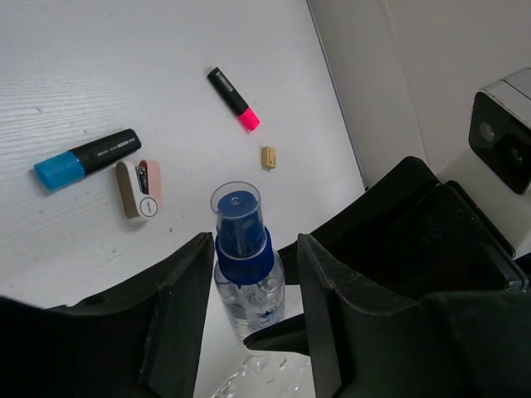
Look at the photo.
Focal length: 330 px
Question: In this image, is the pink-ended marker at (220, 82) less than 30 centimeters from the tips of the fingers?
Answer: no

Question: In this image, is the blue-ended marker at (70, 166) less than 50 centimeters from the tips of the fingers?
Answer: yes

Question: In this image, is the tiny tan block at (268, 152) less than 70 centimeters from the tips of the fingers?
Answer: yes

